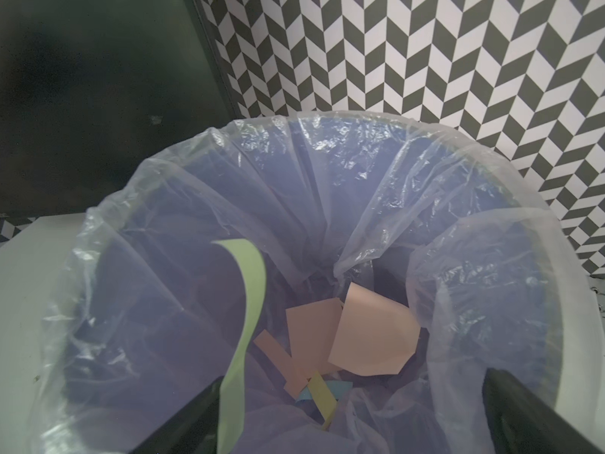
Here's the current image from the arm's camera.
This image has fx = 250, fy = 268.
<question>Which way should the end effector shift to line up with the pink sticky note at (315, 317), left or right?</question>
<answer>Left.</answer>
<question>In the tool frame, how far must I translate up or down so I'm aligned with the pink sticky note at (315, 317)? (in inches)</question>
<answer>Down by 4.9in.</answer>
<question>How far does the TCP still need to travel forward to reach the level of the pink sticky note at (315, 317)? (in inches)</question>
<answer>6.5in.</answer>
